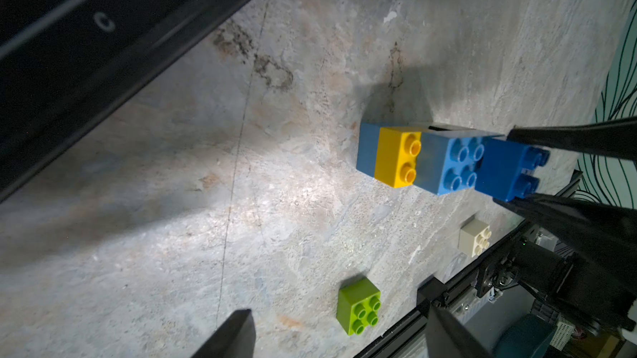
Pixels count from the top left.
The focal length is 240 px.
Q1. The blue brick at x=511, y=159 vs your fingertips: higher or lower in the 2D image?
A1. Higher

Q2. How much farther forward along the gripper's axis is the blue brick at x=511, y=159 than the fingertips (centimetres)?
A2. 7.2 centimetres

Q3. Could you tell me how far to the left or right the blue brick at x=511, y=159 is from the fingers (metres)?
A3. Right 0.104 metres

